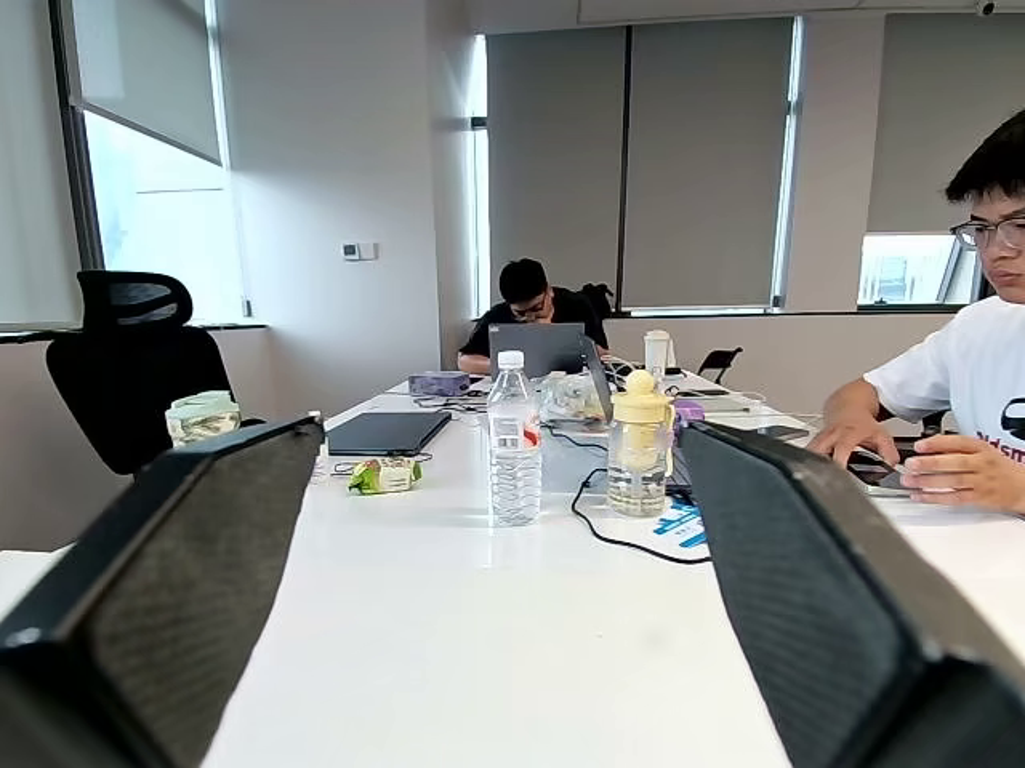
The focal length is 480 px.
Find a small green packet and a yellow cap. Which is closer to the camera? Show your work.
Small green packet: at (378, 476), depth ≈ 75.3 cm
Yellow cap: at (638, 407), depth ≈ 63.8 cm
Compare the depths: 63.8 < 75.3
Closer to the camera: yellow cap
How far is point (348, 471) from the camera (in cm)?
86.1
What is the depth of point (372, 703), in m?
0.354
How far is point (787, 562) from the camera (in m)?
0.064
